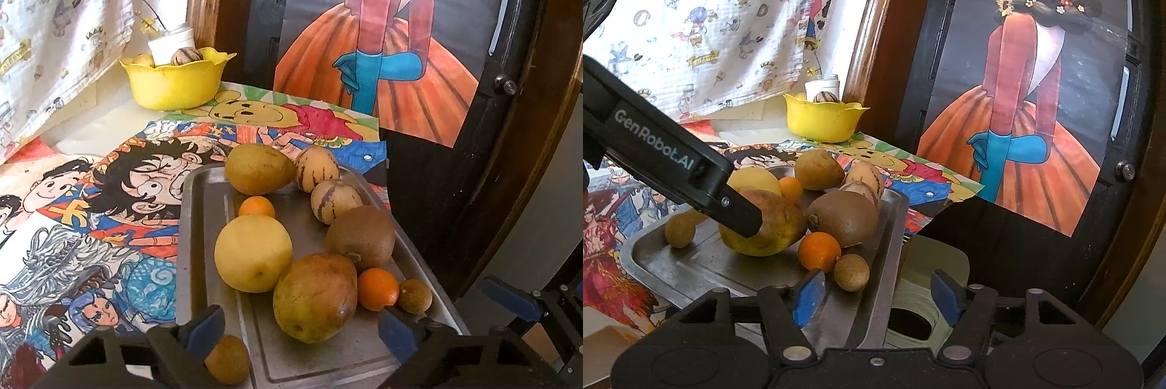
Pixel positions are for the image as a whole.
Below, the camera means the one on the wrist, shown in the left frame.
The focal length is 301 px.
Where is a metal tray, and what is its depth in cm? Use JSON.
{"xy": [202, 240], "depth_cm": 24.7}
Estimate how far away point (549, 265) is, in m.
0.52
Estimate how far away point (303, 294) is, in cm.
16.5
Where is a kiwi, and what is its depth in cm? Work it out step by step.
Position in the image: (361, 235)
Edges: (335, 218), (392, 253)
Size in pixels = √((392 − 335)² + (253 − 218)²) = 67 px
Real size ≈ 5.0 cm
Depth = focal length × real size / size in pixels = 301 × 5.0 / 67 = 22.5 cm
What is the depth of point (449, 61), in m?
0.68
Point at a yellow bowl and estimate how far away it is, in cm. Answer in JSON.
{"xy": [176, 82], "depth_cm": 41.2}
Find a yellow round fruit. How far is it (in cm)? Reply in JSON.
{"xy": [252, 254], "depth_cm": 18.8}
